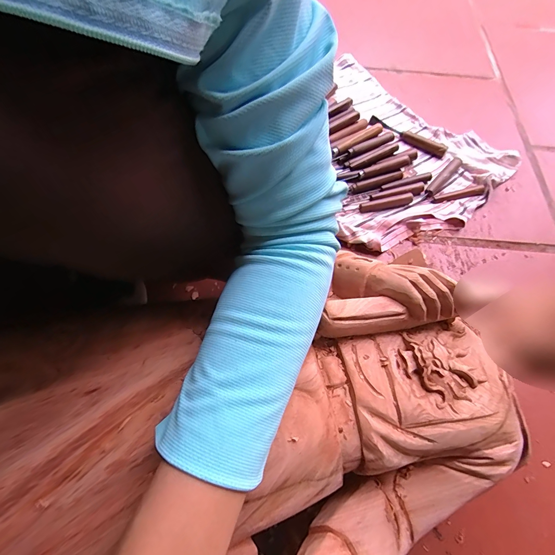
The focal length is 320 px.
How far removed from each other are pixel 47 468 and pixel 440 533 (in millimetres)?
450

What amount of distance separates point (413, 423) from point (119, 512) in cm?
19.6

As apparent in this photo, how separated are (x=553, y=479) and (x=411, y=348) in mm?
414

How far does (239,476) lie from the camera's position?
15.1 cm

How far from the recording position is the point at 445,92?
3.092 ft

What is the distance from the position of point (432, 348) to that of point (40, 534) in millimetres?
275

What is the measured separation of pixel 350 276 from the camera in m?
0.266

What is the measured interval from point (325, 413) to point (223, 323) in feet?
0.324

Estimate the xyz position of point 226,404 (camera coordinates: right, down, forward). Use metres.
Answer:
(-0.025, 0.063, 0.157)

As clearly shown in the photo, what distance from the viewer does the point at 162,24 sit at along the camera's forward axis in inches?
3.87

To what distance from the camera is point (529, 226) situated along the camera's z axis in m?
0.648

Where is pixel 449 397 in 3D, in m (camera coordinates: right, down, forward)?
(0.125, 0.087, 0.232)

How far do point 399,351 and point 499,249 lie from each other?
516 millimetres

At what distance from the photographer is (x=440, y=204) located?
2.080 ft

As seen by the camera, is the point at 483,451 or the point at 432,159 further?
the point at 432,159

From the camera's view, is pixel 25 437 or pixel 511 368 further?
pixel 511 368

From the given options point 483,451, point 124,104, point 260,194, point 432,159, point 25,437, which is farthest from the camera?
point 432,159

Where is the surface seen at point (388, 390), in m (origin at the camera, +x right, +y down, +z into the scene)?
(0.078, 0.080, 0.224)

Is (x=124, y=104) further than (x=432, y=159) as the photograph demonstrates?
No

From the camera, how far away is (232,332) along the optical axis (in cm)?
17.3

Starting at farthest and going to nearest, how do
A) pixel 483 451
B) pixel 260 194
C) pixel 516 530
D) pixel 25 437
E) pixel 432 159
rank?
pixel 432 159 > pixel 516 530 > pixel 483 451 > pixel 25 437 > pixel 260 194

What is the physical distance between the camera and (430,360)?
0.229 metres

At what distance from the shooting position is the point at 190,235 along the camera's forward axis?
0.178 metres
